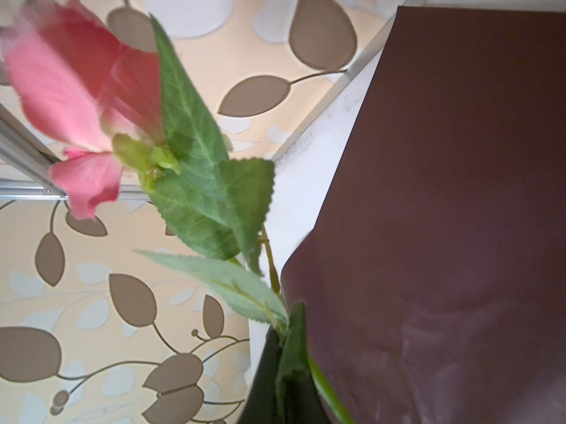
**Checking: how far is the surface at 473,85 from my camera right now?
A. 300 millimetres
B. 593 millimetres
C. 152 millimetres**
C

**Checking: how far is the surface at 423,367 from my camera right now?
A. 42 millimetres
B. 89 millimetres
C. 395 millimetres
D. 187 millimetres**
D

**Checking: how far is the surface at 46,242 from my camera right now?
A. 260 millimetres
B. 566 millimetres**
B

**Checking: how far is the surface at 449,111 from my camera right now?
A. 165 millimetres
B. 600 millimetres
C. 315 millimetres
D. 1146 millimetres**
A

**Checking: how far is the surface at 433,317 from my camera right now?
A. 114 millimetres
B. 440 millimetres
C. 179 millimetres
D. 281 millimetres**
C

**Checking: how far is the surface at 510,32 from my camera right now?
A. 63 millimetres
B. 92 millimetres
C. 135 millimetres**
C

